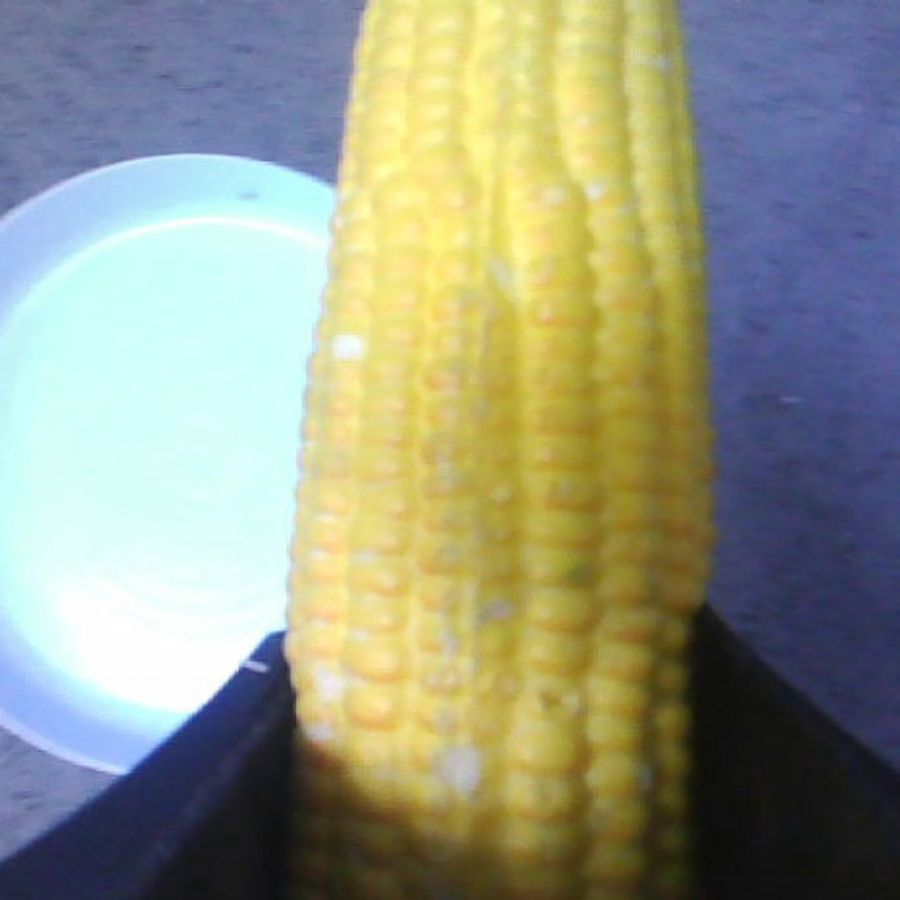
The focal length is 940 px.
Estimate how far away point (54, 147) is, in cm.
32.1
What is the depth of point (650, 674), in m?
0.09
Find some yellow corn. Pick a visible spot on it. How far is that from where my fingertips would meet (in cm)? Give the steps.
Where the fingertips would meet: pixel (502, 699), depth ≈ 11.7 cm
Yellow corn: pixel (514, 443), depth ≈ 8.6 cm
Ahead = object depth − fingertip depth = 8.6 − 11.7 = -3.1 cm
Right of the fingertips ≈ 0.0 cm
Down from the fingertips ≈ -3.2 cm
Distance = √(ahead² + right² + down²) = √((-3.1)² + 0.0² + (-3.2)²) = 4.5 cm
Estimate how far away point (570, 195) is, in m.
0.09
